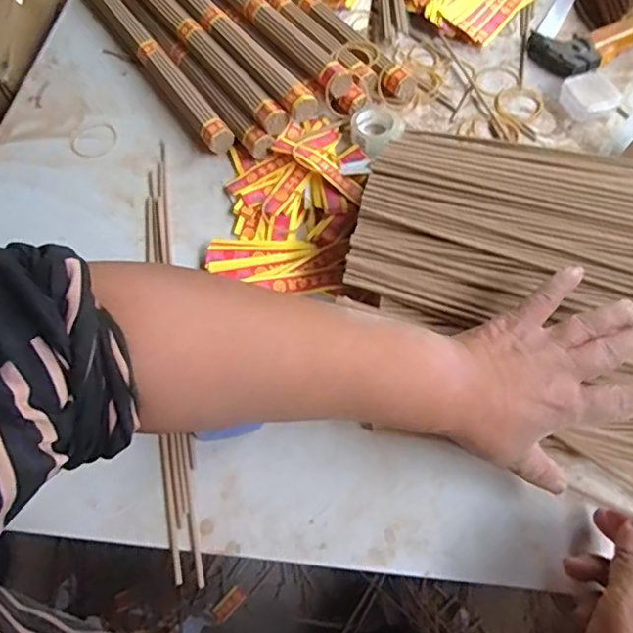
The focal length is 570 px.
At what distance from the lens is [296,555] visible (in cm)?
38.2

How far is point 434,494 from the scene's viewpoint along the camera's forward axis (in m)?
0.39

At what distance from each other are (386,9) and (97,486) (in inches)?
21.50

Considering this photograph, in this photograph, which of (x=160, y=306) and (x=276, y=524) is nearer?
(x=160, y=306)

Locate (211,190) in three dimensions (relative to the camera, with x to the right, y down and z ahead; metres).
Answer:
(-0.097, -0.118, 0.516)

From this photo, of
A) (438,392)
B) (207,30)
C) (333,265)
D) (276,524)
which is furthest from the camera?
(207,30)

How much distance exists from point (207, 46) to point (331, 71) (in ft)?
0.46

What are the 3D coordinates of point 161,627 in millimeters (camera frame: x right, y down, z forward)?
(-195, 387, 749)

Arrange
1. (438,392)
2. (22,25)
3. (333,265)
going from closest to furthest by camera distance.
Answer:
1. (438,392)
2. (333,265)
3. (22,25)

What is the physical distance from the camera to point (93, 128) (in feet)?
1.82

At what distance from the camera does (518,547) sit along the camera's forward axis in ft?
1.23

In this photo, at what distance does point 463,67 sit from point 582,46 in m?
0.12

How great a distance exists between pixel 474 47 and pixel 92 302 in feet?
1.72

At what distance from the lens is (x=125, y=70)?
1.933 ft

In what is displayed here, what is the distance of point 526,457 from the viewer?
34.4 cm

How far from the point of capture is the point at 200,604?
768 millimetres

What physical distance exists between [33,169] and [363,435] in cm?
39.6

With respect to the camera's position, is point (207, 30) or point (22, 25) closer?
point (207, 30)

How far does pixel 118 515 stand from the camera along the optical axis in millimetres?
398

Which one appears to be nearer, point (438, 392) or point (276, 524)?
point (438, 392)

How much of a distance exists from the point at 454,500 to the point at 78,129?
483mm

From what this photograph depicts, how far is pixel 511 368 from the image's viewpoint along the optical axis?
0.33m

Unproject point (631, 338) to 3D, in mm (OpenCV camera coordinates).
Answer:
(193, 12, 348)
